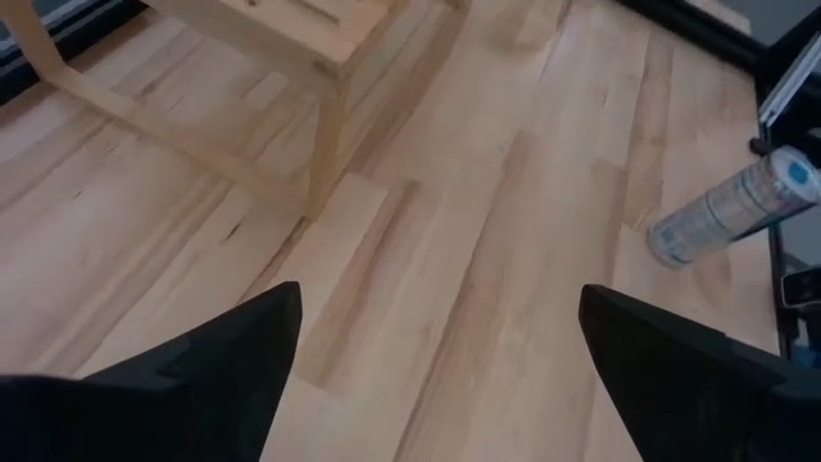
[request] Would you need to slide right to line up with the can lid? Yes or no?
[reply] Yes
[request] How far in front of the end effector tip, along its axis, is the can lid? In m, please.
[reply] 0.237 m ahead.
